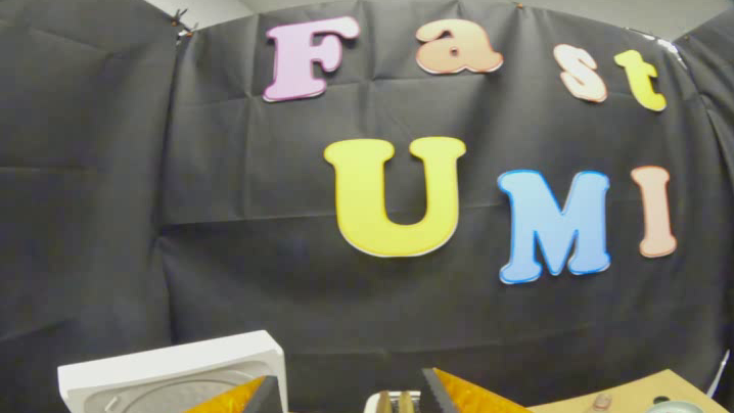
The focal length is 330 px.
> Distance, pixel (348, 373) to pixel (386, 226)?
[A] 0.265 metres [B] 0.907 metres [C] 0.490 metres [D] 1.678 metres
[C]
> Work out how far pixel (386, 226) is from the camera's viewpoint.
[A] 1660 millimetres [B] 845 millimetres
[B]
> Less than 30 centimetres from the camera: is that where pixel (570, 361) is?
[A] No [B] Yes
[A]
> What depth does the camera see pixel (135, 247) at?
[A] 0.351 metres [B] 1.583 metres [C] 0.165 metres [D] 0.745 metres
[D]
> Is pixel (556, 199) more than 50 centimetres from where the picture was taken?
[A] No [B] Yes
[B]
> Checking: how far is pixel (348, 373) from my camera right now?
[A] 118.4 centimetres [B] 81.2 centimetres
[B]
